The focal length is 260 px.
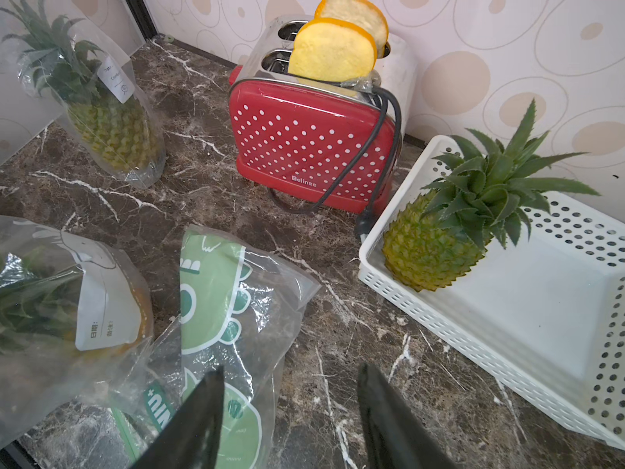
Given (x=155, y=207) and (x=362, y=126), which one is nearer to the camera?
(x=362, y=126)

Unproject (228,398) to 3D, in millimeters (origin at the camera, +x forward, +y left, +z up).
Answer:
(280, 92, -166)

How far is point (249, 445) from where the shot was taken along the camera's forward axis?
276 millimetres

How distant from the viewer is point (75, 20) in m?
0.31

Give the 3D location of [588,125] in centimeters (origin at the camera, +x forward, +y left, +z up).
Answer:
(43.1, -41.3, 15.4)

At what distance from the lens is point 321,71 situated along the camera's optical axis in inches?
13.00

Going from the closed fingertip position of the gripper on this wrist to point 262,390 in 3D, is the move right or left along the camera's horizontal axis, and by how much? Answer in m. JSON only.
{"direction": "left", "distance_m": 0.050}

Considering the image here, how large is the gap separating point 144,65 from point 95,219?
1.313 feet

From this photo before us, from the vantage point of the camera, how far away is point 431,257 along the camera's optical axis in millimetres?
326

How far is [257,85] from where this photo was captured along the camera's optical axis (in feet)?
1.07

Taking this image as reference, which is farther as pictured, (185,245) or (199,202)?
(199,202)

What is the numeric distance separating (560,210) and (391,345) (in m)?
0.31

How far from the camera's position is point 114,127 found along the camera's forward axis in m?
0.39

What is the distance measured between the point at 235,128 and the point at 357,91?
0.602 ft

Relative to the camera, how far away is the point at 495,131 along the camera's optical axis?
19.70 inches

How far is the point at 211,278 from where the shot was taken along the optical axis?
0.31 m

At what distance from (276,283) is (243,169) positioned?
24.4cm

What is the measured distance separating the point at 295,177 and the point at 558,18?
0.39m

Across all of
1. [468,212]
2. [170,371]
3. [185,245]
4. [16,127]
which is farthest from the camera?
[16,127]

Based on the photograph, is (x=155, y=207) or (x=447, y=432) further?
(x=155, y=207)

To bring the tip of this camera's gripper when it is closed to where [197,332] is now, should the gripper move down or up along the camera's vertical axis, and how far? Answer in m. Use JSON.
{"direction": "down", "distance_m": 0.056}

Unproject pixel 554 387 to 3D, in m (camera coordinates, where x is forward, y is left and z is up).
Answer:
(0.379, -0.320, -0.190)

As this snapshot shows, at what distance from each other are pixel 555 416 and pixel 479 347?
0.428 feet

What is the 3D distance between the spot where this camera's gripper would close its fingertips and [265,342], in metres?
0.22

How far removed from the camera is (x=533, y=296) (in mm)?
427

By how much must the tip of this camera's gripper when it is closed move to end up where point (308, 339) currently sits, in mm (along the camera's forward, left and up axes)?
(292, 0, -93)

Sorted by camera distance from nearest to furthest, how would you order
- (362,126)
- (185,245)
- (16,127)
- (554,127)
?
(362,126) < (185,245) < (554,127) < (16,127)
